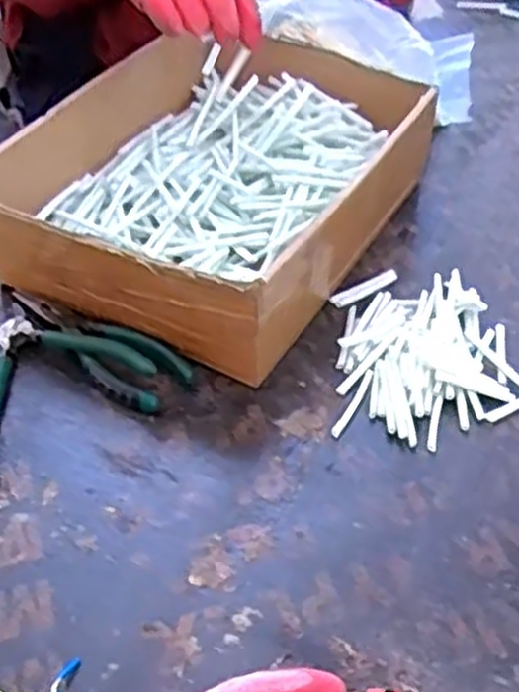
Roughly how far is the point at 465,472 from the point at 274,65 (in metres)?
0.43

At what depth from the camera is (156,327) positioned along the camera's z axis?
55.7cm

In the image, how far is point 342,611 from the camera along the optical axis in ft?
1.39

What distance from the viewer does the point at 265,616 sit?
0.42 m

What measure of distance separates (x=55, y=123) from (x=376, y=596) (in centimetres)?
42.9

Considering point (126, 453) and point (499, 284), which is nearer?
point (126, 453)

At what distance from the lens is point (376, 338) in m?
0.57

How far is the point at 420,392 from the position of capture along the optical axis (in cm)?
53.0

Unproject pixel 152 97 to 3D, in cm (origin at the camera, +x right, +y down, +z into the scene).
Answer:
(-9.2, -21.3, 71.8)

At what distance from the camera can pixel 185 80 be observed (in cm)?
74.6

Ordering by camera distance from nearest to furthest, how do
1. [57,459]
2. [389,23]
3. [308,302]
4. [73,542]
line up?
[73,542] → [57,459] → [308,302] → [389,23]

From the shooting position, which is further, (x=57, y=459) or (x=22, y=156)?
(x=22, y=156)

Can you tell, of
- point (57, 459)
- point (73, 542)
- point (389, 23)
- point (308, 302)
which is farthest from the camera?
point (389, 23)

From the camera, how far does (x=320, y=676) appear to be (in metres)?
0.35

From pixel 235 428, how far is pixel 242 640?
15.0 centimetres

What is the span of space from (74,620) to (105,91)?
431 millimetres

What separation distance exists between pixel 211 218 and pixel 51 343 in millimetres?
174

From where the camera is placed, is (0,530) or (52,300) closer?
(0,530)

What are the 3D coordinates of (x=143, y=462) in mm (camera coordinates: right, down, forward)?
(-75, 76, 504)

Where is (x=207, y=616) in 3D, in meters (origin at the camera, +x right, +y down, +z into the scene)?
(-0.030, 0.150, 0.421)

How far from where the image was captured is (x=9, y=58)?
114.7cm

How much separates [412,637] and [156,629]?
14.2cm

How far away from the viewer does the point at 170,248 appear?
610 mm
